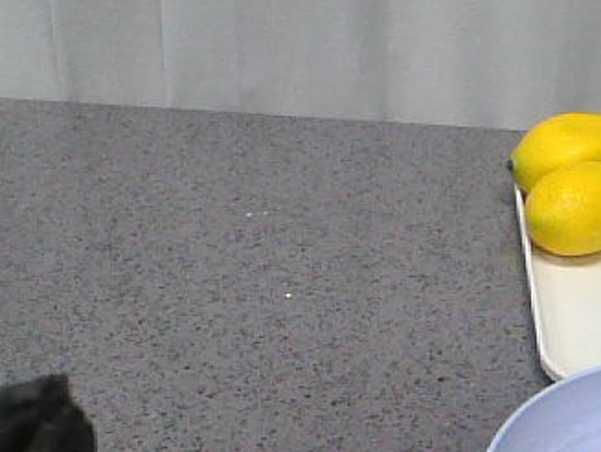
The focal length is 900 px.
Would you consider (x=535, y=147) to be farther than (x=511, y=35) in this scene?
No

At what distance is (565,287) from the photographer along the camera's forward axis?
0.522 meters

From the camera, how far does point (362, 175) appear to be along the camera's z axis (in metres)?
0.666

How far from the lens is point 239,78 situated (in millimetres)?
760

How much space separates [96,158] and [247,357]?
0.919ft

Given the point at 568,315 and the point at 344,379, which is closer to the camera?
the point at 344,379

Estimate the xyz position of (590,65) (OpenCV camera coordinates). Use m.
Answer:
(0.236, -0.131, 0.719)

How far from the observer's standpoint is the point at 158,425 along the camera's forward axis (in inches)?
16.68

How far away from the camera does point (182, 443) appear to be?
413mm

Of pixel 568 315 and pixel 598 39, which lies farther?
pixel 598 39

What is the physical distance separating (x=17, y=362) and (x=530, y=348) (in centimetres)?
26.4

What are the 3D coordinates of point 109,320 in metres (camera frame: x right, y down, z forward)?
(-0.103, 0.052, 0.503)

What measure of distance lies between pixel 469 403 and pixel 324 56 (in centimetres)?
38.9

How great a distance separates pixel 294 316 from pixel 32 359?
136 millimetres

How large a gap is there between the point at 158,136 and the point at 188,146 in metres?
0.032

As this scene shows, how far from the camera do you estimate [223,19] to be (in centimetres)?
73.5

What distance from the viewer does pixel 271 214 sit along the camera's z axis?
0.614 metres

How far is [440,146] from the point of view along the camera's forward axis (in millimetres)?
714

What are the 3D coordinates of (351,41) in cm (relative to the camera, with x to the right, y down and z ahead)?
(4.2, -15.0, 73.6)

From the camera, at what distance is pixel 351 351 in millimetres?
472

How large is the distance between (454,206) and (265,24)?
0.231m

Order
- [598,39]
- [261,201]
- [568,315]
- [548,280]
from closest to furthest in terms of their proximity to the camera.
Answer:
[568,315], [548,280], [261,201], [598,39]

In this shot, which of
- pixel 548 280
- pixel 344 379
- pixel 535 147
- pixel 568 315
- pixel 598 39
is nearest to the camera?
pixel 344 379
